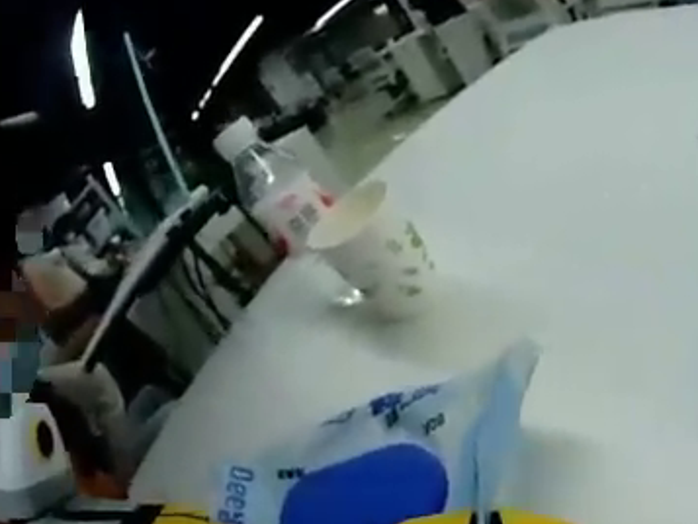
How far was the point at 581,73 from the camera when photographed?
459 millimetres

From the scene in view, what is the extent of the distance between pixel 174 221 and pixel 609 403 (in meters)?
0.49

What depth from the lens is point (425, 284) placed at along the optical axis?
27.9cm

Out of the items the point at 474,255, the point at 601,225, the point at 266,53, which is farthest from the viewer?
the point at 266,53

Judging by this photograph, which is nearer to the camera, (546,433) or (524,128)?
(546,433)

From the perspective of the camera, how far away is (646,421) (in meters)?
0.13

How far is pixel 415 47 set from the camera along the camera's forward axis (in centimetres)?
334.6

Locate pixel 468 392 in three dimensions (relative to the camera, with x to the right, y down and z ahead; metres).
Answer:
(0.045, 0.051, 0.151)

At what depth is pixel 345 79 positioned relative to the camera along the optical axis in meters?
4.62

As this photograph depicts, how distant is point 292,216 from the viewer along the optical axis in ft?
1.02

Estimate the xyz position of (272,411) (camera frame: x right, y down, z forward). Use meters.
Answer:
(-0.067, 0.118, 0.321)

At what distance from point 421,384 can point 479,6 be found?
10.278 ft

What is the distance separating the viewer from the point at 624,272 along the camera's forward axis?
192mm

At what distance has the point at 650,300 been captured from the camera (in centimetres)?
16.8

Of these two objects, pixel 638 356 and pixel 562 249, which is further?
pixel 562 249

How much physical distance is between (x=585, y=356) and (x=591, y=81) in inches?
16.30

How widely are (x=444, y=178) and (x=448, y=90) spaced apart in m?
3.49
